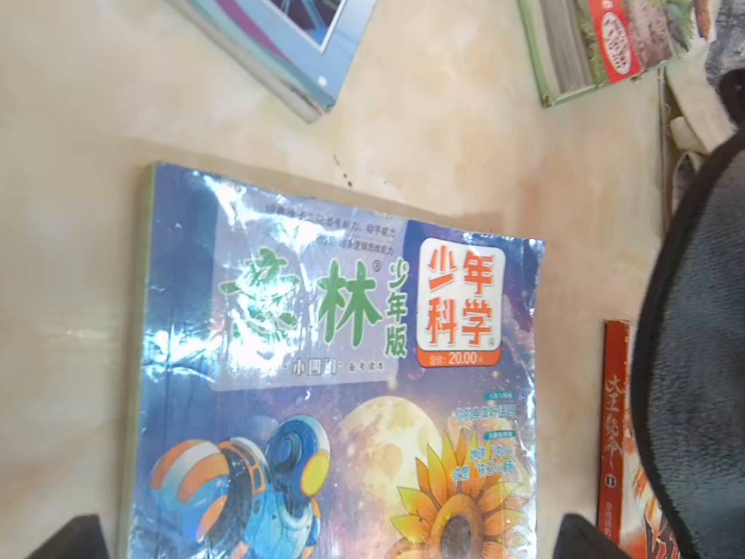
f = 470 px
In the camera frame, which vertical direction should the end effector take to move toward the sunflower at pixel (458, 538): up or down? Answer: down
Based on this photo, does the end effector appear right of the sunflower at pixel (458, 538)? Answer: Nope.
